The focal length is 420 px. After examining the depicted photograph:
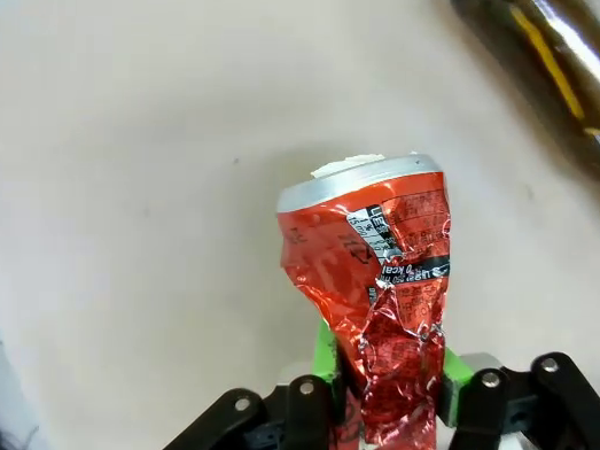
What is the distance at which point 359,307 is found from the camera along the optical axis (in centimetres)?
11.2

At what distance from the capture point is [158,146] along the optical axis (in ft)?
0.63

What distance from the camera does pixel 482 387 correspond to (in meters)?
0.09

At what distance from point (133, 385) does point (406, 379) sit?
172 millimetres

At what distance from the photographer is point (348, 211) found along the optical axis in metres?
0.10

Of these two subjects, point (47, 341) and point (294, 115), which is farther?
point (47, 341)

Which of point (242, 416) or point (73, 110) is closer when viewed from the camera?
point (242, 416)

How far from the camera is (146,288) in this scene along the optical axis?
0.20 metres

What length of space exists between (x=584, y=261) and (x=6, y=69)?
349mm

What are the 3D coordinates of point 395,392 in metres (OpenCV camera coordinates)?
(0.028, 0.048, 0.112)

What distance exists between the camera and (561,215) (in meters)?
0.19

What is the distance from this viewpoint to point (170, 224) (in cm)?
19.9

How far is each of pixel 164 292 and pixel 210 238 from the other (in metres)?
0.04

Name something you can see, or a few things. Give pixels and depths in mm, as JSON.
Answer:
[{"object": "crushed red can", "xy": [371, 288], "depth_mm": 110}]

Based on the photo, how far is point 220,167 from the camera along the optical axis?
193 millimetres

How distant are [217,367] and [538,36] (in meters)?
0.22

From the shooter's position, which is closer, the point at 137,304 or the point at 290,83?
the point at 290,83

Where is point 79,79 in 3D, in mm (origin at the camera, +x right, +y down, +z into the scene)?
(-114, -75, 186)
